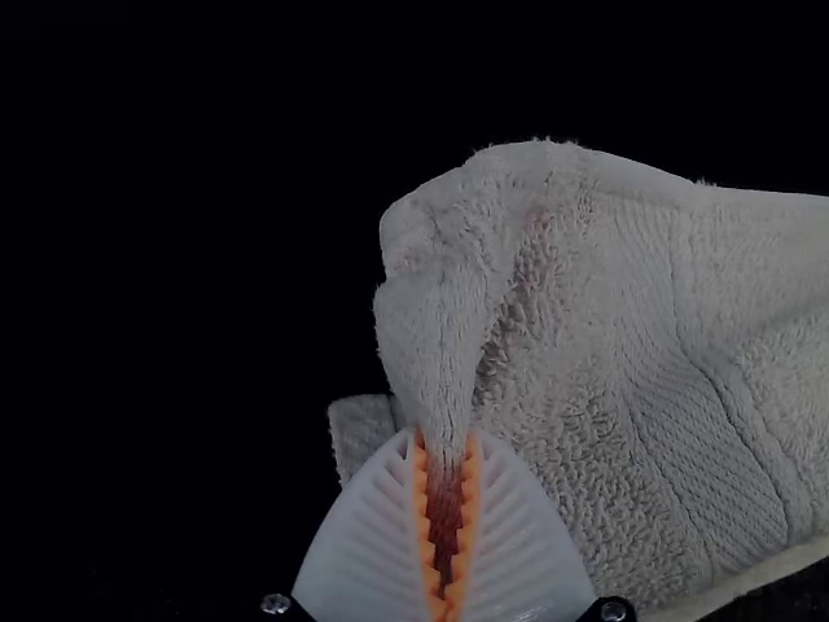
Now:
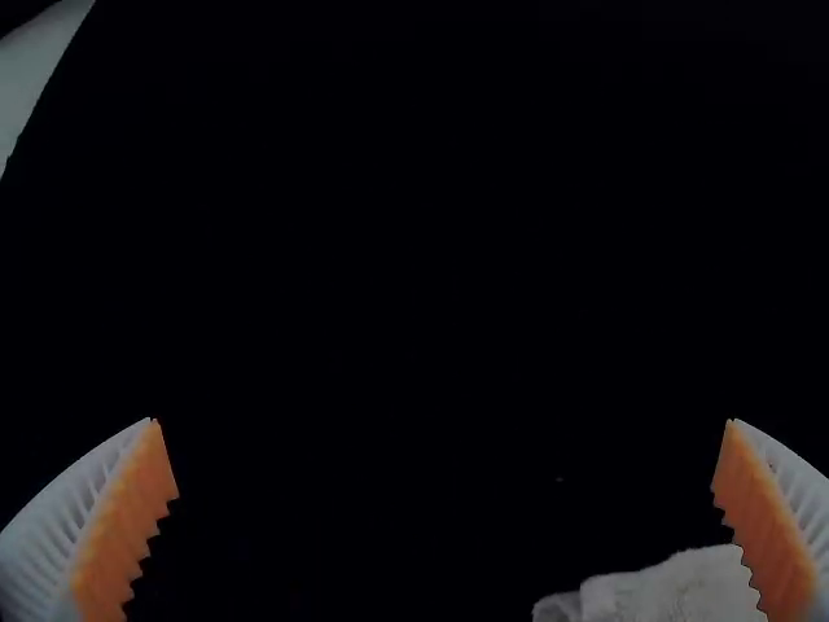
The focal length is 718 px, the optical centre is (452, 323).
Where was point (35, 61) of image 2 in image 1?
out of view
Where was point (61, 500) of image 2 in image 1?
on the gripper
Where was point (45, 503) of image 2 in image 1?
on the gripper
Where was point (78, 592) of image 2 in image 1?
on the gripper
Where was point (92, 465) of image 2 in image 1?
on the gripper
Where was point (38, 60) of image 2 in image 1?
out of view
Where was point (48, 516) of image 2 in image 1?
on the gripper
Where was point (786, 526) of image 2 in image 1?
on the gripper
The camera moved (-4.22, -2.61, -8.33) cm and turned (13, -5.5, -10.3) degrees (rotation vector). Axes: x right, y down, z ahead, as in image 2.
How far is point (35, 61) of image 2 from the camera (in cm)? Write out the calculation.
In image 1: out of view, so can't triangulate
Depth ≈ 47.1 cm
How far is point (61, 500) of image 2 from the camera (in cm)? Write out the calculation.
In image 1: it moves with the camera, so can't triangulate
Depth ≈ 9.3 cm
